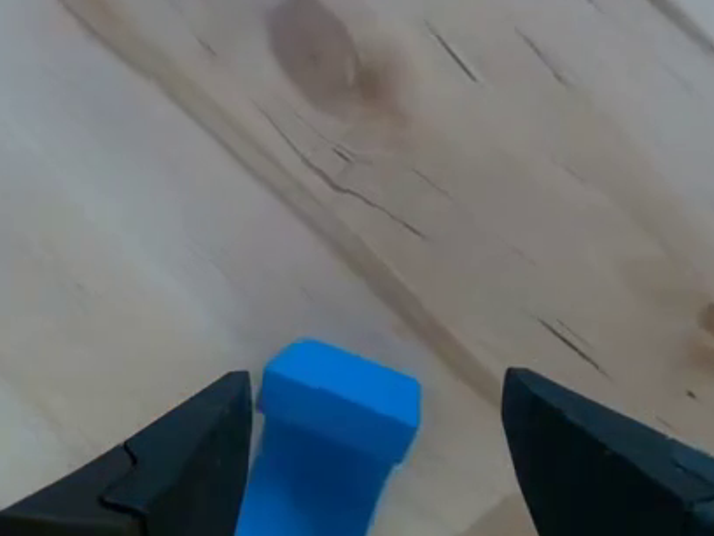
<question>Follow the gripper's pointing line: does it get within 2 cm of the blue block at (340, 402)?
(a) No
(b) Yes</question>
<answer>(b)</answer>
